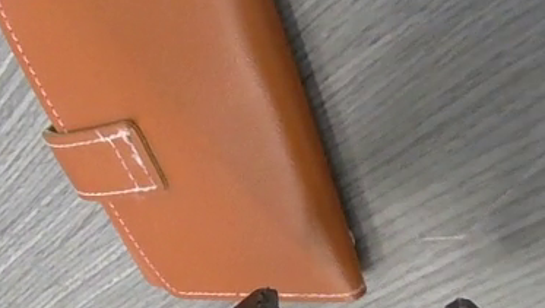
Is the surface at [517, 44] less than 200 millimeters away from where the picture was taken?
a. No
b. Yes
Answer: b. Yes
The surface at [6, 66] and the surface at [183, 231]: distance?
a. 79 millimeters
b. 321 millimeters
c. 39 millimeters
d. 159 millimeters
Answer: a. 79 millimeters
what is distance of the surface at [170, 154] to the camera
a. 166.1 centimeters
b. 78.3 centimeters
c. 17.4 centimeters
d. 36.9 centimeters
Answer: c. 17.4 centimeters
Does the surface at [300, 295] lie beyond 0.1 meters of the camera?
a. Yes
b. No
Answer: a. Yes
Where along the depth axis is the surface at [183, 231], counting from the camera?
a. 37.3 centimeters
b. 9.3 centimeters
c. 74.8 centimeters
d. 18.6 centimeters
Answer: d. 18.6 centimeters
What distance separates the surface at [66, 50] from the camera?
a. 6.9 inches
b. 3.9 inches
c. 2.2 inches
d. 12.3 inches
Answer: a. 6.9 inches
